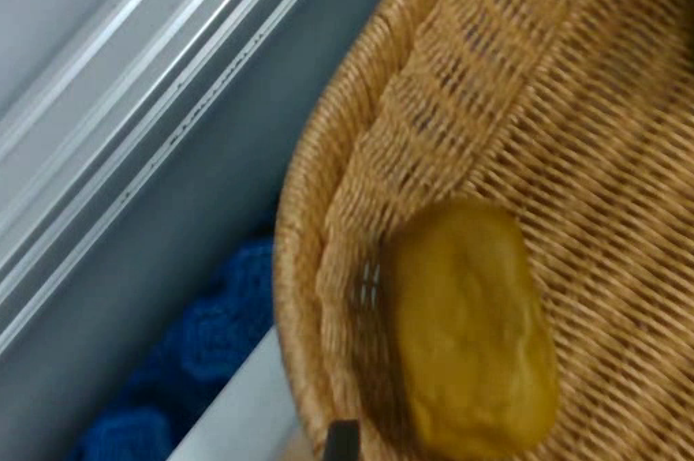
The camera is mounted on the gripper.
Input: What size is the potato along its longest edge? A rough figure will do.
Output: Roughly 0.09 meters at its longest.
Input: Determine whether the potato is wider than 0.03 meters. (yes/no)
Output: yes
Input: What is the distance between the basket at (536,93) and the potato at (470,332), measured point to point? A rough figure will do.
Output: Looks like 0.12 meters.
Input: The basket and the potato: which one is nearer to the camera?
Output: It looks like the potato is nearer.
